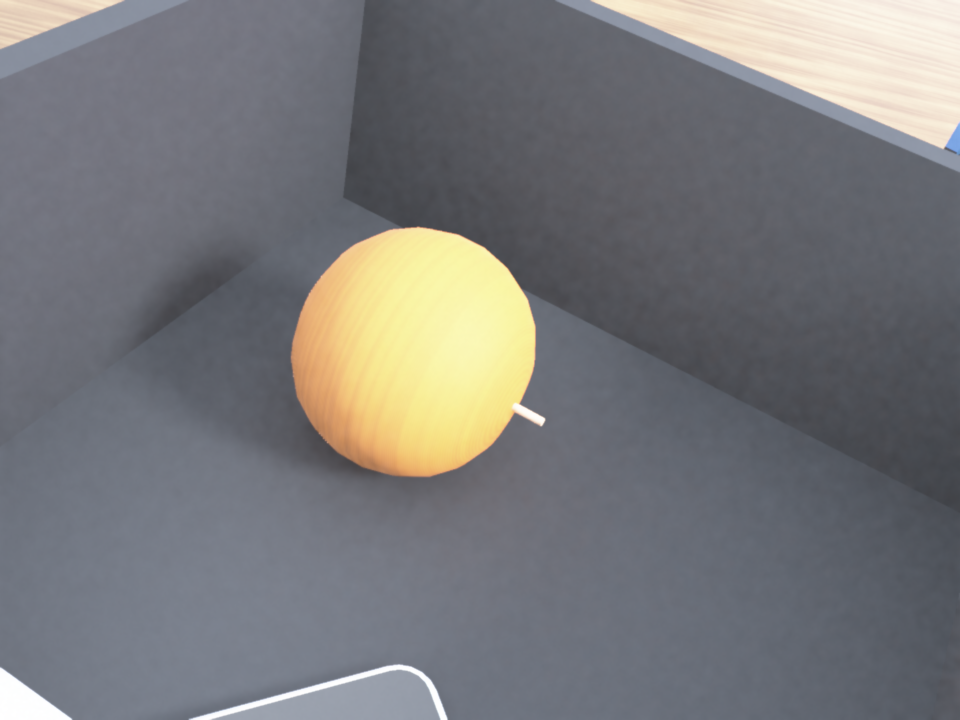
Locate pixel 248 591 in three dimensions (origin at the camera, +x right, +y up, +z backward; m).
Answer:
(-0.066, -0.066, -0.286)

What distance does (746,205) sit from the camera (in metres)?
0.338

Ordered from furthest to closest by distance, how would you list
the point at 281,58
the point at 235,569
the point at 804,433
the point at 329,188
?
the point at 329,188, the point at 804,433, the point at 281,58, the point at 235,569

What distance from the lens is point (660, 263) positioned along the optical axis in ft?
1.205

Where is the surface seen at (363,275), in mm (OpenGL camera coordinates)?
(-33, 24, -283)

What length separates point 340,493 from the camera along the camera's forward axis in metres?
0.316

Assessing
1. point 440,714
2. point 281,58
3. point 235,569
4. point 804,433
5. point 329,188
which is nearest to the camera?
point 440,714

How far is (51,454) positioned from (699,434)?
8.66 inches

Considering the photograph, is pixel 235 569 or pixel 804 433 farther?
pixel 804 433

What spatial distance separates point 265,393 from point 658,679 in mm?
157

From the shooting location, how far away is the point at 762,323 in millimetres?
360

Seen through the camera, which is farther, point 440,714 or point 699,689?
point 699,689

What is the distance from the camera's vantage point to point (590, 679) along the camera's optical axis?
0.286 meters

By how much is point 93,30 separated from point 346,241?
6.18 inches

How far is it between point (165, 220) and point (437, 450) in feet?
0.395

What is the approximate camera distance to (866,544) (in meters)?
0.342

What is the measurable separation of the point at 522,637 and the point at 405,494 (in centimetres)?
6.0

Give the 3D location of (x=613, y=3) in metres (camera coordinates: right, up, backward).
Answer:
(0.085, 0.227, -0.636)

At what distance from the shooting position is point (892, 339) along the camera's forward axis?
1.108ft

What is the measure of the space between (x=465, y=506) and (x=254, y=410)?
78mm

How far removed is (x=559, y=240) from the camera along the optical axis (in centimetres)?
38.4

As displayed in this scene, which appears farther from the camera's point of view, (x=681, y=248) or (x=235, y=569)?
(x=681, y=248)

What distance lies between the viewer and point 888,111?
1.961 ft
